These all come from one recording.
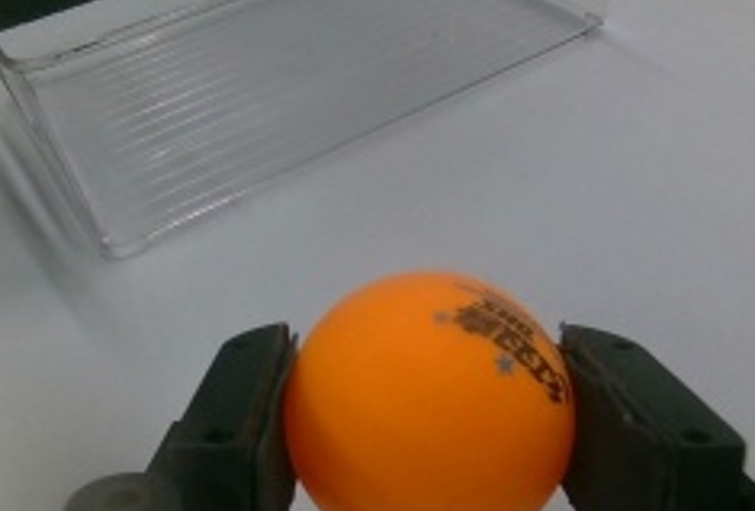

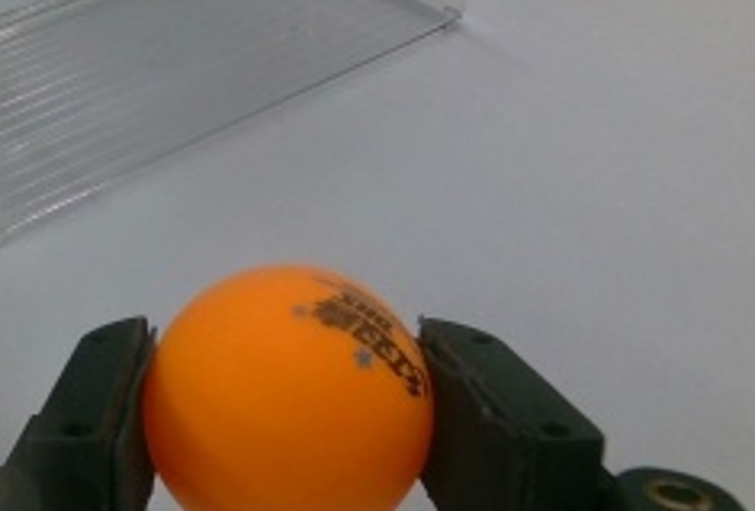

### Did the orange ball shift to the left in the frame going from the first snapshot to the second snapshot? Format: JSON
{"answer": "yes"}

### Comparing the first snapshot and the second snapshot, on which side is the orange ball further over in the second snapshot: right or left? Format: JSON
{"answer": "left"}

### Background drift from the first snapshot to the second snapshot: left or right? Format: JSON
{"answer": "left"}

